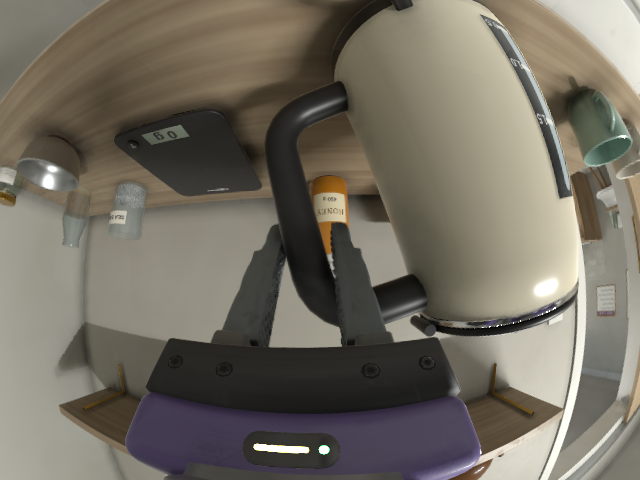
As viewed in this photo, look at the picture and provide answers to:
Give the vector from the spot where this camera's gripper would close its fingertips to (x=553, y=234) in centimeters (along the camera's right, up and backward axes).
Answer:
(11.3, -0.2, 9.4)

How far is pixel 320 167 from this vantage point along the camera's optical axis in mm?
384

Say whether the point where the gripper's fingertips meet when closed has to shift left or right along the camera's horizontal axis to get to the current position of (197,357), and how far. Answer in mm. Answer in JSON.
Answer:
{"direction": "left", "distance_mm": 26}

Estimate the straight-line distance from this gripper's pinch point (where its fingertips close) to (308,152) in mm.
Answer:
209

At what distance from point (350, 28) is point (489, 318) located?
183 millimetres

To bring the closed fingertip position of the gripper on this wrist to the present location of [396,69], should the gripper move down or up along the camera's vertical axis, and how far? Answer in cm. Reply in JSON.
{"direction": "up", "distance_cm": 8.4}

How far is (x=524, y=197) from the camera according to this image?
77 millimetres

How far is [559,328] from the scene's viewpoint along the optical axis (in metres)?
0.439

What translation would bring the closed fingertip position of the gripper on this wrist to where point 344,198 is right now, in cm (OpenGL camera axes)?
(4.9, 6.7, -24.3)

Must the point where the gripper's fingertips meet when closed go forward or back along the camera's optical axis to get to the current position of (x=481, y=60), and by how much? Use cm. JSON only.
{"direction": "back", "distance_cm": 9.2}

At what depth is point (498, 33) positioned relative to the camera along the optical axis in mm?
72

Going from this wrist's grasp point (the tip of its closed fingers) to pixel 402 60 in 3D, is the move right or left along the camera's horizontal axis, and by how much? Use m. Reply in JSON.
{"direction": "right", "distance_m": 0.050}

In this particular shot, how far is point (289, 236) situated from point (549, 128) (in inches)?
6.10

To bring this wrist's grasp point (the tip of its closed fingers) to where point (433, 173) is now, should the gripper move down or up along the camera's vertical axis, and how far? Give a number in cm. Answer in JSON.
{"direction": "up", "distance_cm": 2.7}

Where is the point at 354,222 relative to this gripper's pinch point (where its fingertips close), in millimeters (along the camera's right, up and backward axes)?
(80, 32, -335)

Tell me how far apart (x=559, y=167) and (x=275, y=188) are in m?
0.157

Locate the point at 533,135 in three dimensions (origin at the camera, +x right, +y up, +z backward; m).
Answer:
(0.098, 0.048, -0.074)

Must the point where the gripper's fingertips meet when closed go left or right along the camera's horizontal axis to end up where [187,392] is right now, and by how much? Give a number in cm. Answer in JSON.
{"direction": "left", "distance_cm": 2.5}

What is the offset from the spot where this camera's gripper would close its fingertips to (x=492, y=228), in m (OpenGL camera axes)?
(0.082, 0.001, 0.082)

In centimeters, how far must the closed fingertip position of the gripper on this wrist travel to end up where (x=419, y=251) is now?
7.7
